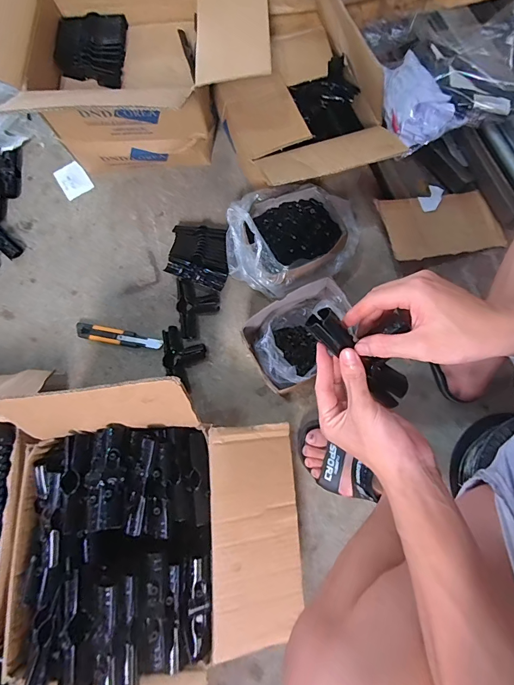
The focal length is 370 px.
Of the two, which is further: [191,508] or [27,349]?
[27,349]

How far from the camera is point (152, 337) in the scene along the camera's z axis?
2.624 ft

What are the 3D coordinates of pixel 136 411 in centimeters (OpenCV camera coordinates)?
(-17.6, 9.3, 58.9)

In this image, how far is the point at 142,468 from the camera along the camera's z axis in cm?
59.6

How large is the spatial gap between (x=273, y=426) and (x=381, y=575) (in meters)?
0.30

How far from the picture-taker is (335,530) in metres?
0.72

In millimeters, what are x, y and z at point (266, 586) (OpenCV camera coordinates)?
(19, 350, 610)

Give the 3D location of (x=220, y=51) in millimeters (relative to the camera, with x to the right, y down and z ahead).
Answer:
(-66, -534, 620)

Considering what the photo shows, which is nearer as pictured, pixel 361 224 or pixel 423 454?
pixel 423 454

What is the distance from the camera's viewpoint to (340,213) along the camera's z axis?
744 millimetres

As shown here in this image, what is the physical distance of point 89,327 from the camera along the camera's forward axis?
812mm

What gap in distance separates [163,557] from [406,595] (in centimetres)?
35.2

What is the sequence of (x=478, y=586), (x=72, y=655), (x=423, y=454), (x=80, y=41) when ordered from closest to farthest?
1. (x=478, y=586)
2. (x=423, y=454)
3. (x=72, y=655)
4. (x=80, y=41)

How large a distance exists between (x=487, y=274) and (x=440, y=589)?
2.138 ft

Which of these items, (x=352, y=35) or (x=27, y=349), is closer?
(x=352, y=35)

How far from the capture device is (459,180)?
0.77 metres

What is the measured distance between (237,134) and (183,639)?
845 millimetres

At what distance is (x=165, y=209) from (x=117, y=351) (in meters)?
0.34

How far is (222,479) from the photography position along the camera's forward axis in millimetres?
622

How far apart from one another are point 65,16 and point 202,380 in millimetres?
801

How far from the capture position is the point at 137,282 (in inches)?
32.63

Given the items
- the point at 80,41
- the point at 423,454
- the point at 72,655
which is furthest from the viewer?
the point at 80,41

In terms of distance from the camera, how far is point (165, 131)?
71.7 cm
